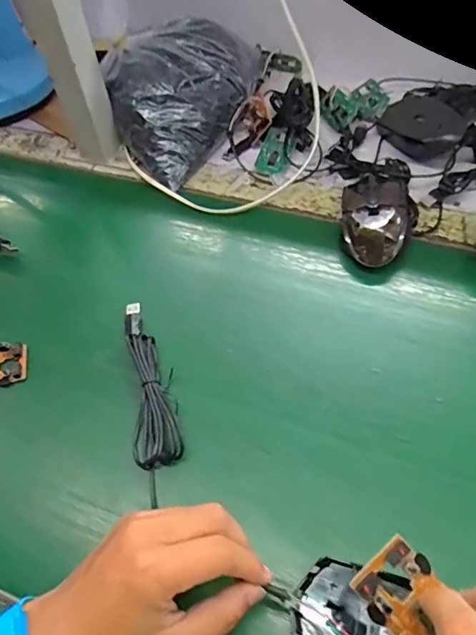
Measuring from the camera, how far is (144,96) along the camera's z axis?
1.769ft

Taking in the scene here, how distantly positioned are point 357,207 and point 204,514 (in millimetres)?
311

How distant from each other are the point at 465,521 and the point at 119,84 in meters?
0.546

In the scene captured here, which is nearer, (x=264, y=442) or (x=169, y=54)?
(x=264, y=442)

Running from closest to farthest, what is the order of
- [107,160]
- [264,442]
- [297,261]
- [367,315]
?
[264,442]
[367,315]
[297,261]
[107,160]

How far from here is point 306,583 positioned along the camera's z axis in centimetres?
30.5

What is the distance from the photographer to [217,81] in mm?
561

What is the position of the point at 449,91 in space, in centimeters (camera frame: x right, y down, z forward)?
(26.1, -27.8, 60.0)

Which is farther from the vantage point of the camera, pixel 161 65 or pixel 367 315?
pixel 161 65

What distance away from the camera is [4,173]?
0.617 meters

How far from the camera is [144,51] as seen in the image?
57.9 centimetres

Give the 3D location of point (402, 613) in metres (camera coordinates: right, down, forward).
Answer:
(0.082, 0.147, 0.242)

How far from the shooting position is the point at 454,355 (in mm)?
408

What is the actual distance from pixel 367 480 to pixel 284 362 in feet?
0.390

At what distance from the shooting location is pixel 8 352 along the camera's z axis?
423mm

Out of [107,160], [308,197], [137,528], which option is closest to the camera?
[137,528]

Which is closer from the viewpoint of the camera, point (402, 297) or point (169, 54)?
point (402, 297)

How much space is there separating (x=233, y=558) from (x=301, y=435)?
0.465 ft

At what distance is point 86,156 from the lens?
23.29 inches

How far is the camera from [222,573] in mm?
254

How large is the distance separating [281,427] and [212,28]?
49.7 cm

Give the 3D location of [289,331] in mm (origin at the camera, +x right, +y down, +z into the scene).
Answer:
(46, 13, 437)

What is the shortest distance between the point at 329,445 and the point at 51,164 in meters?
0.474
